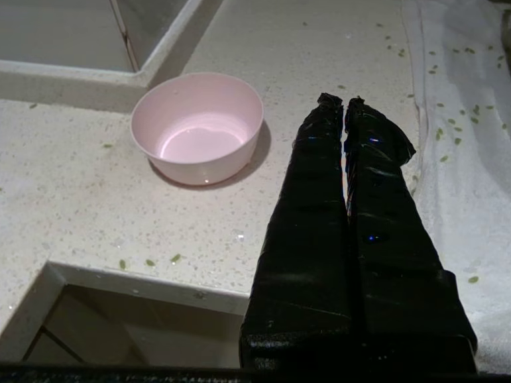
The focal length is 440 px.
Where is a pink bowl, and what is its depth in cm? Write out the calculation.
Pixel: (198, 116)
Opposite edges: (134, 109), (255, 143)
Apparent size = sqrt((255 - 134)^2 + (143 - 109)^2) = 126 px
Real size: about 11.5 cm
Distance from the camera = focal length * real size / apparent size = 440 * 11.5 / 126 = 40.2 cm
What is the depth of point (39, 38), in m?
0.419
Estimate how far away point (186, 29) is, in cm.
50.7
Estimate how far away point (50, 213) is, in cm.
37.0
